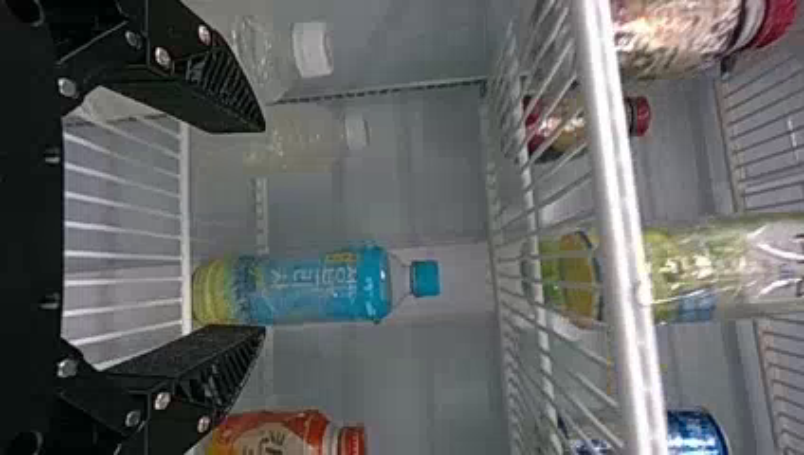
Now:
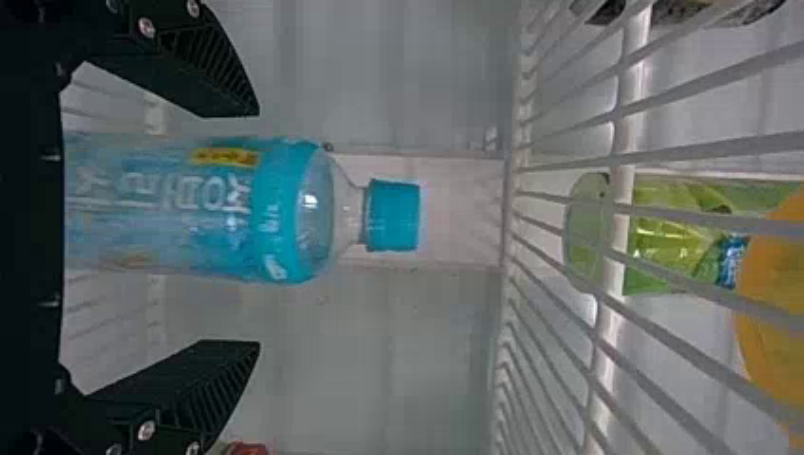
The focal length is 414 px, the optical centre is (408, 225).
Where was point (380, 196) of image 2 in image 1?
[417, 268]
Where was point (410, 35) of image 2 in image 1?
[417, 171]
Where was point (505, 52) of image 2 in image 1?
[477, 174]
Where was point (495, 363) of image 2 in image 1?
[505, 380]
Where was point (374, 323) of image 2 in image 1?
[416, 362]
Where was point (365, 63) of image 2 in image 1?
[391, 191]
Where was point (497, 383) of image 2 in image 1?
[507, 394]
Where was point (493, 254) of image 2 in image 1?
[490, 303]
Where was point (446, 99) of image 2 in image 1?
[445, 207]
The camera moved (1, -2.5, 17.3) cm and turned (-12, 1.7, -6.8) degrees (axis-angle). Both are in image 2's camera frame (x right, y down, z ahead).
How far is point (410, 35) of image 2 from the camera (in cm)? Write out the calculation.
In image 1: (417, 171)
Lens distortion: small
Corrected for the turn = (417, 171) rotated by (12, -1.7, 6.8) degrees = (417, 80)
Shift in y = 80 - 35 = 45 px
Pixels from centre = 80 - 225 = -145 px
Depth = (focal length · move down - pixels from centre · move ahead) / shift = (414 · (-2.5) - (-145) · 17.3) / 45 = (-1035 - (-2508.5)) / 45 = 1473.5 / 45 = 32.7 cm
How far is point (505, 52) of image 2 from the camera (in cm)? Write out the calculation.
In image 1: (477, 174)
Lens distortion: small
Corrected for the turn = (477, 174) rotated by (12, -1.7, 6.8) degrees = (478, 91)
Shift in y = 91 - 52 = 39 px
Pixels from centre = 91 - 225 = -134 px
Depth = (focal length · move down - pixels from centre · move ahead) / shift = (414 · (-2.5) - (-134) · 17.3) / 39 = (-1035 - (-2318.2)) / 39 = 1283.2 / 39 = 32.9 cm
